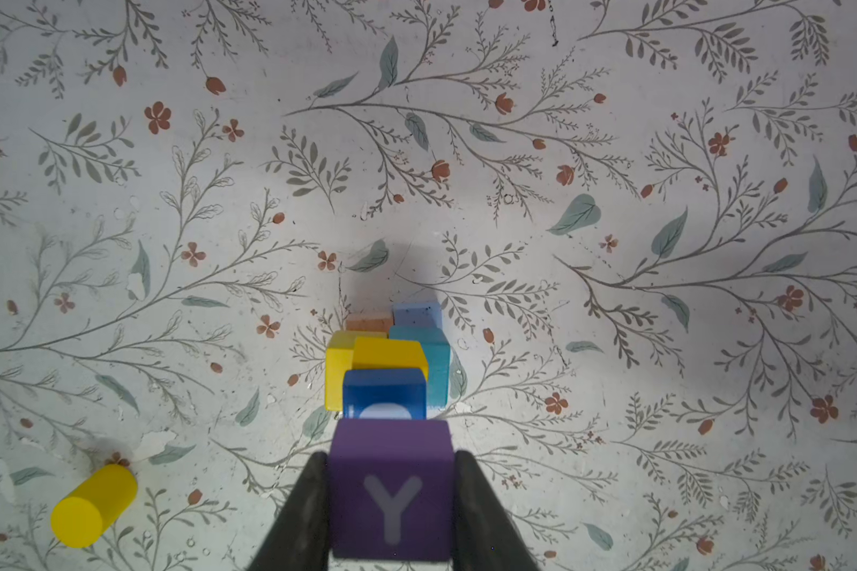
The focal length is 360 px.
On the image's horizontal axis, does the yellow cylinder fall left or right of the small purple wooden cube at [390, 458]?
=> left
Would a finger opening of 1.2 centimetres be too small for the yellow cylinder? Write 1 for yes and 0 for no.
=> 1
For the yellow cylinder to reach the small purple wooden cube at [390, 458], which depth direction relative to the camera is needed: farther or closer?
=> closer
